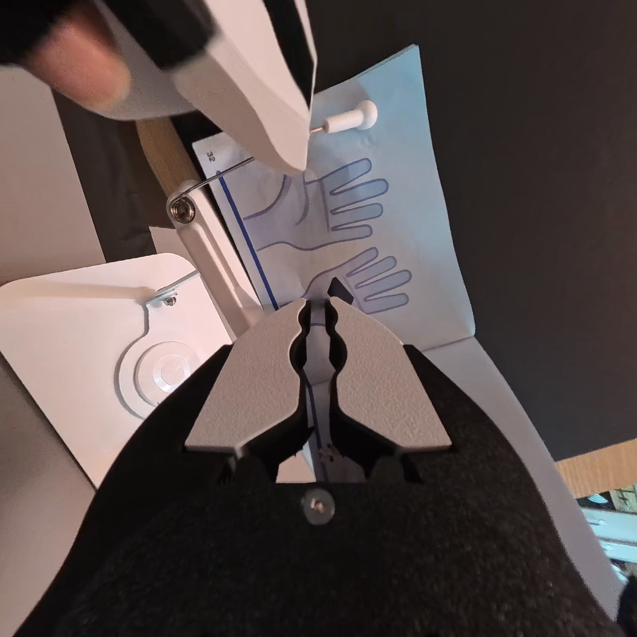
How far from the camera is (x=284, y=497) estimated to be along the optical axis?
0.05 metres

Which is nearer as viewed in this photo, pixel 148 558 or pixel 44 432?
pixel 148 558

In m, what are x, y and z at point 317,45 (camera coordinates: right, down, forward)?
(-0.001, -0.116, 0.113)

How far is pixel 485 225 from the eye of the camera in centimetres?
13.2

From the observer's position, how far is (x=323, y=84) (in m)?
0.12

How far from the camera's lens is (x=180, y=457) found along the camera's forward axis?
61mm

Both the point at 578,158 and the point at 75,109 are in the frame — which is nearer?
the point at 578,158

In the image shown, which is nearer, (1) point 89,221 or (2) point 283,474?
(1) point 89,221

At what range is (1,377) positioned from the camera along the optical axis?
0.18 m

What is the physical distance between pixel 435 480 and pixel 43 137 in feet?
1.17

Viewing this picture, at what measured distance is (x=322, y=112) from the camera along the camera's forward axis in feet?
0.39

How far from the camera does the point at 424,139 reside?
4.71 inches

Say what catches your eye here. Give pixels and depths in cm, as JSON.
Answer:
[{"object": "page", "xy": [396, 224], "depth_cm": 13.0}]

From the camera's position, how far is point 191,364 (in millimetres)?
274

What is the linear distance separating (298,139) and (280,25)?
0.104ft

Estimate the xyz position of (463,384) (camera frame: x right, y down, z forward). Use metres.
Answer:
(0.072, 0.033, 0.133)

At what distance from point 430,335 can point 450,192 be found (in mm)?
70

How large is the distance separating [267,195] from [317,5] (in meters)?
0.08
